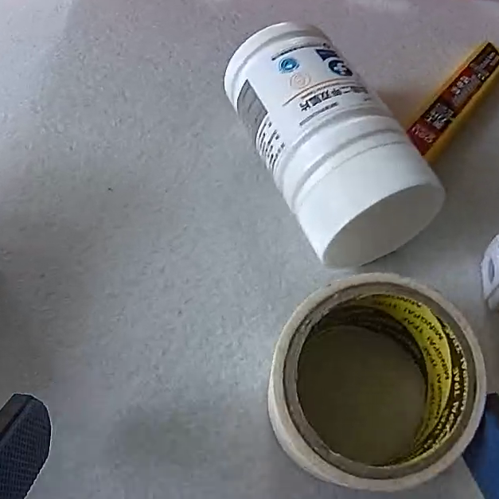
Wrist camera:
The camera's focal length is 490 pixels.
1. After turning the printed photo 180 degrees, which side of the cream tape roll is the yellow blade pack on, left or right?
left
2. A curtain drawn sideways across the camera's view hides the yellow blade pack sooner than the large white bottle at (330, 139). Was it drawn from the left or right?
right
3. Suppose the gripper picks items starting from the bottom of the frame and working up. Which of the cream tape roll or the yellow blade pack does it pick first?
the cream tape roll
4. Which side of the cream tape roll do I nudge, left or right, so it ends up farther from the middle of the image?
left
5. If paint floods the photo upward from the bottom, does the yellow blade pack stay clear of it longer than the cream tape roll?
yes
